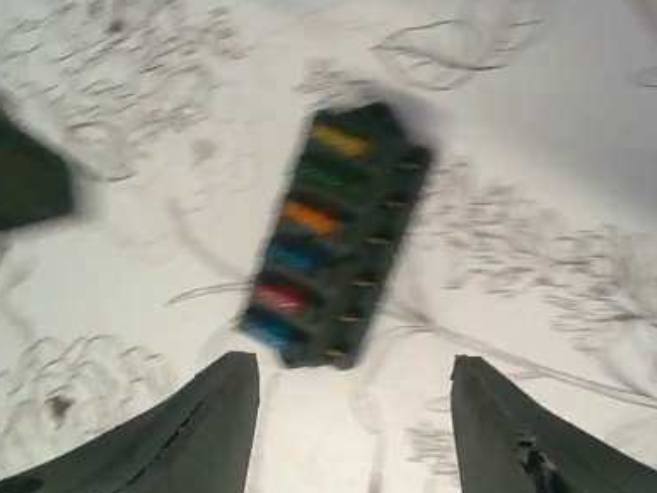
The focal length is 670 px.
> How far left/right must the TCP travel to sit in line with the red fuse seen at x=284, y=297?
0.9 inches to the left
> How much more forward travel do the fingers need to be level with the red fuse seen at x=284, y=297?
3.0 inches
> What is the separation between the fingertips and the yellow fuse seen at x=352, y=147?
4.3 inches
